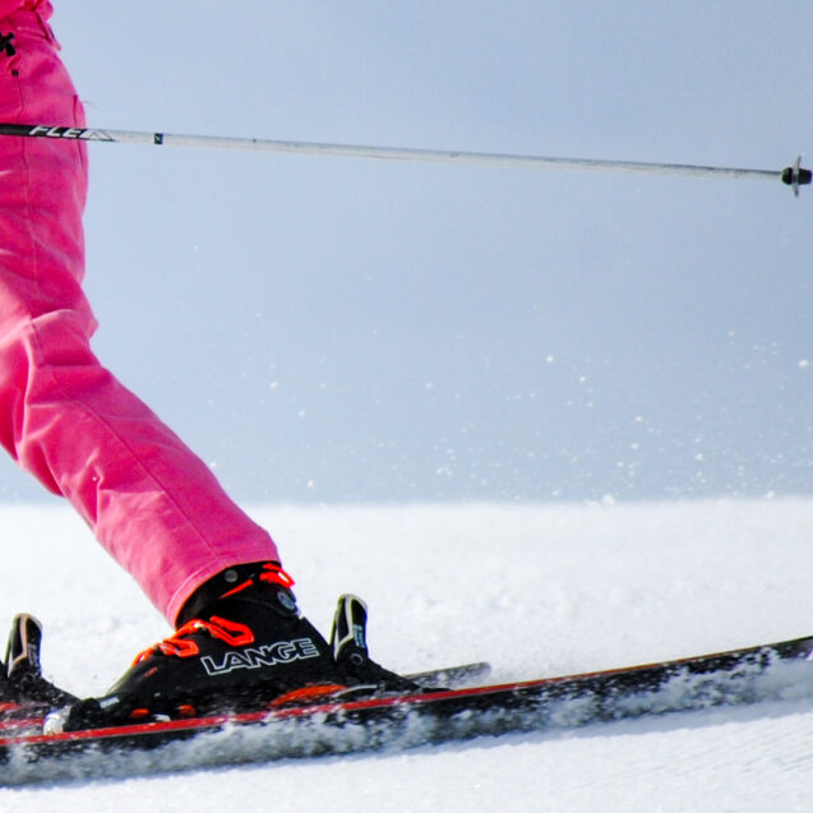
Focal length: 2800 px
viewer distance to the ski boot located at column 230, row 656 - 3.40 meters
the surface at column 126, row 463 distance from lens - 3.50 meters
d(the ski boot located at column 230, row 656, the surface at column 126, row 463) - 0.28 meters
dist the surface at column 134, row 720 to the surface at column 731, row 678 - 0.74 meters
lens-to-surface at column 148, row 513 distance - 3.48 meters
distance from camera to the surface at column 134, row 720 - 3.34 meters
